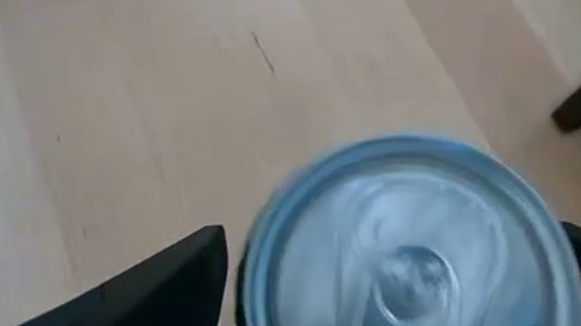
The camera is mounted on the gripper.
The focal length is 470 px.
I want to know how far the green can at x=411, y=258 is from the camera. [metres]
0.078 m.
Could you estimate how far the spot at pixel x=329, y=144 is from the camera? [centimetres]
20.9 cm.
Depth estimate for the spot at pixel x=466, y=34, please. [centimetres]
22.0 cm.
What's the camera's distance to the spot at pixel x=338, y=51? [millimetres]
223 mm.
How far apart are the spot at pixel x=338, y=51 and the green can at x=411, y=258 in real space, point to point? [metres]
0.161 m.
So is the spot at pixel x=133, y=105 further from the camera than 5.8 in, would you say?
Yes.
